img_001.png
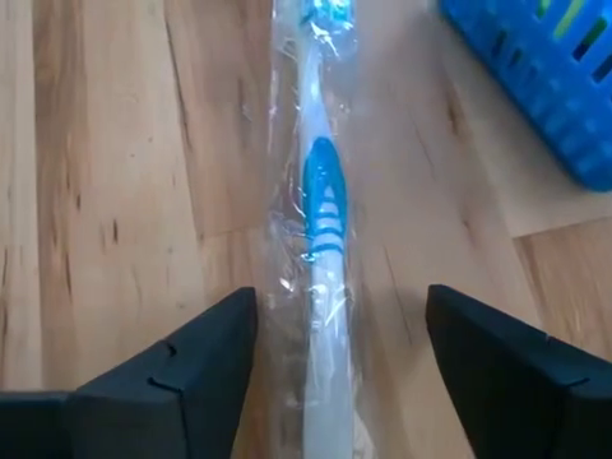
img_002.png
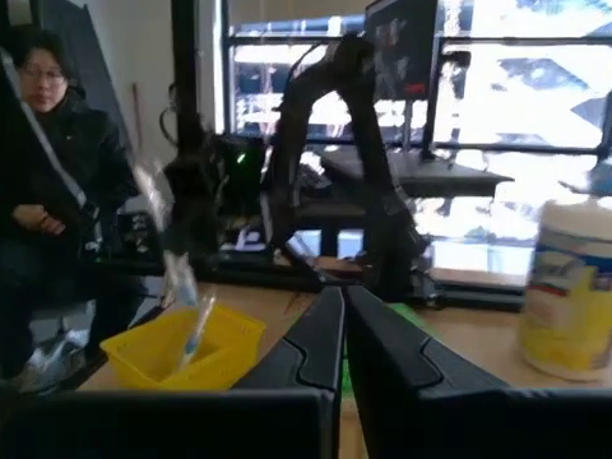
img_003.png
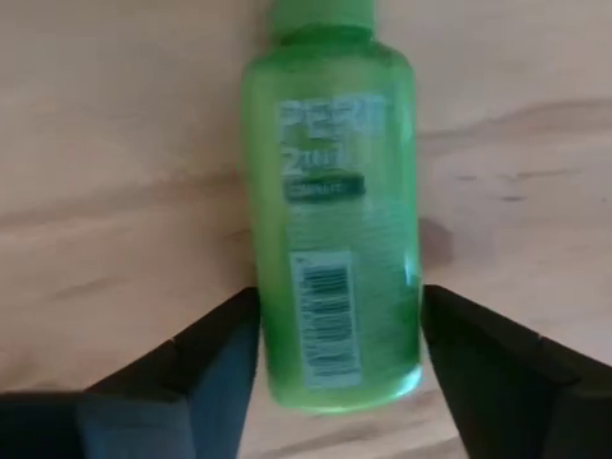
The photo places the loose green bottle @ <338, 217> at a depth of 82 mm.
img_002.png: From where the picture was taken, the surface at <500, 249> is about 3260 mm away.
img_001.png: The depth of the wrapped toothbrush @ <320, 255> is 99 mm.
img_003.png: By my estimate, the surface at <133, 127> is 96 mm from the camera.
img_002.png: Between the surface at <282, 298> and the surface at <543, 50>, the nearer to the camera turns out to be the surface at <282, 298>.
